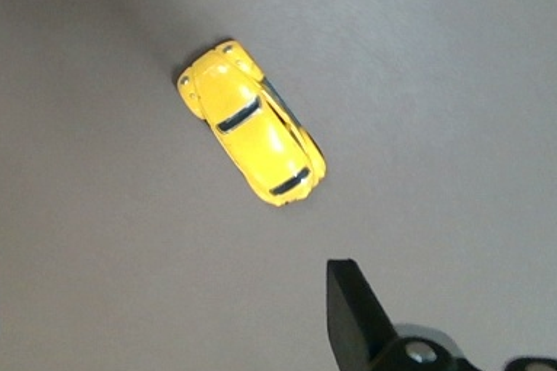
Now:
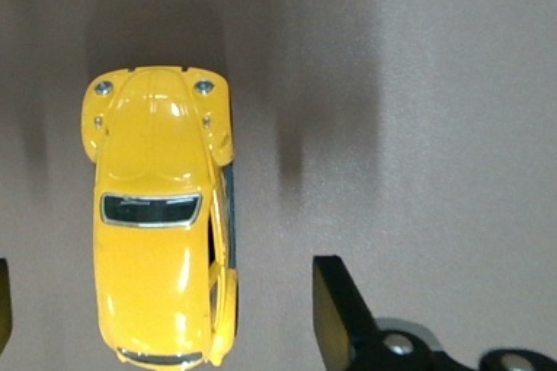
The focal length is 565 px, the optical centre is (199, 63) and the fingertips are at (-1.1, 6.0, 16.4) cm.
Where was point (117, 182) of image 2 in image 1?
[218, 115]
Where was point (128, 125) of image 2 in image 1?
[206, 88]
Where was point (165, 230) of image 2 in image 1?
[251, 119]
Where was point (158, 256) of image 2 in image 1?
[256, 132]
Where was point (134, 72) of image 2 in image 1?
[193, 64]
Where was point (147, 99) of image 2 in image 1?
[207, 72]
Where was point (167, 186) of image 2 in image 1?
[240, 102]
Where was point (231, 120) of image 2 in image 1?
[250, 56]
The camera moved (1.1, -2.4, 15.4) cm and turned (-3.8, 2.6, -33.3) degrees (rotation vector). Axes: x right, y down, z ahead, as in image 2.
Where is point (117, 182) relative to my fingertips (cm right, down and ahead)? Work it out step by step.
In image 1: (218, 115)
Lens distortion: small
Without the rotation = (218, 115) rotated by (3.8, -2.6, 33.3) degrees = (173, 74)
Shift in y = 74 - 182 = -108 px
Pixels from centre = 74 - 63 = 11 px
Depth = (focal length · move down - pixels from centre · move ahead) / shift = (565 · (-2.4) - 11 · 15.4) / (-108) = (-1356 - 169.4) / (-108) = -1525.4 / (-108) = 14.1 cm
Right of the camera = (x - centre x) · depth / focal length = (117 - 199) · 14.1 / 565 = -2.0 cm
Down from the camera = (y - centre y) · depth / focal length = (182 - 63) · 14.1 / 565 = 3.0 cm
Offset = (right, down, depth) - fingertips = (-2.0, 3.0, 14.1) - (-1.1, 6.0, 16.4) = (-0.9, -3.0, -2.3) cm
Is that point where the fingertips would close? no
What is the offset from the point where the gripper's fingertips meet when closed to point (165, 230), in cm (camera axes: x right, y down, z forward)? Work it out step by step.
In image 1: (251, 119)
Lens distortion: small
Without the rotation = (251, 119) rotated by (3.8, -2.6, 33.3) degrees = (198, 95)
Shift in y = 95 - 230 = -135 px
Pixels from centre = 95 - 63 = 32 px
Depth = (focal length · move down - pixels from centre · move ahead) / shift = (565 · (-2.4) - 32 · 15.4) / (-135) = (-1356 - 492.8) / (-135) = -1848.8 / (-135) = 13.7 cm
Right of the camera = (x - centre x) · depth / focal length = (165 - 199) · 13.7 / 565 = -0.8 cm
Down from the camera = (y - centre y) · depth / focal length = (230 - 63) · 13.7 / 565 = 4.0 cm
Offset = (right, down, depth) - fingertips = (-0.8, 4.0, 13.7) - (-1.1, 6.0, 16.4) = (0.3, -2.0, -2.7) cm
Is that point where the fingertips would close? no
